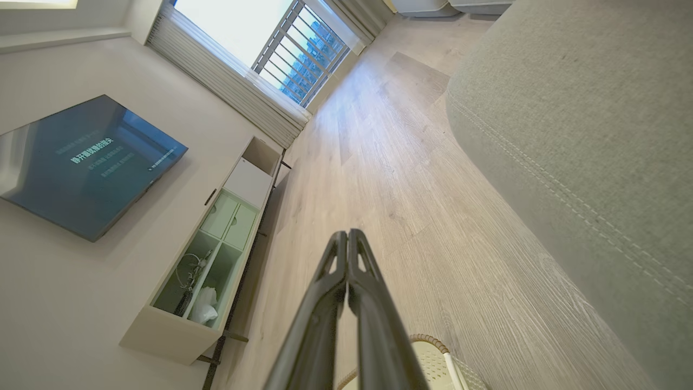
> Can you tell how far the point at (x=114, y=29) is from the camera, in m?
2.77 m
> Is it the case that the point at (x=588, y=266) is closer to the camera than the point at (x=296, y=153)?
yep
> Give an estimate of the distance between the point at (x=238, y=276) and the point at (x=114, y=29). In m, please.
3.19 m
> Identify the one closer to the camera: the point at (x=409, y=34) or the point at (x=238, y=276).
the point at (x=238, y=276)
> In this picture, how far from the camera is the point at (x=332, y=73), in m?
3.39 m
> How far off is the point at (x=575, y=147) from whoever took this picture, in m?
0.22 m
